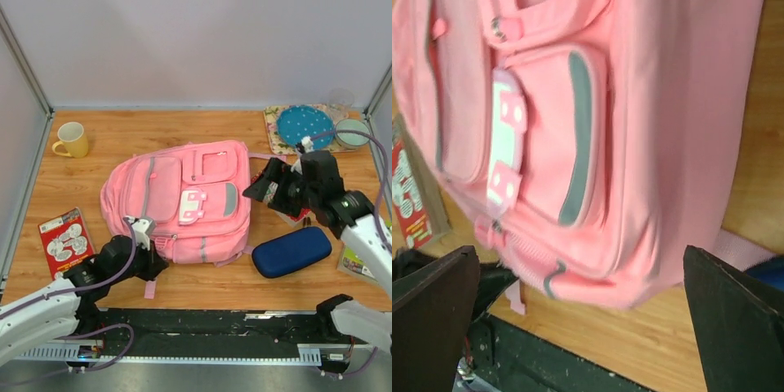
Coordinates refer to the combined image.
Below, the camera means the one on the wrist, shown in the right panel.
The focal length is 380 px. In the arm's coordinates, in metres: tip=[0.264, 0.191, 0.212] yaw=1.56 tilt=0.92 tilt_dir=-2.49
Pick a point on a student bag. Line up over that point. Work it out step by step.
Student bag: at (563, 132)
Where the gripper would land: (688, 207)
Error right in the picture ≈ -0.075 m
Error up in the picture ≈ 0.047 m
Picture right, in the arm's axes = (cos(yaw), sin(yaw)) = (cos(1.56), sin(1.56)) = (0.011, 1.000)
Picture up, in the arm's axes = (-sin(yaw), cos(yaw)) = (-1.000, 0.011)
Move = error right · picture right + error up · picture up = -0.075 · (0.011, 1.000) + 0.047 · (-1.000, 0.011) = (-0.048, -0.074) m
Goal = tip + move = (0.264, 0.191) + (-0.048, -0.074) = (0.216, 0.117) m
Length of the move = √((-0.048)² + (-0.074)²) = 0.088 m
Lined up before moving (within 0.02 m)? 0.088 ≥ 0.02, so no
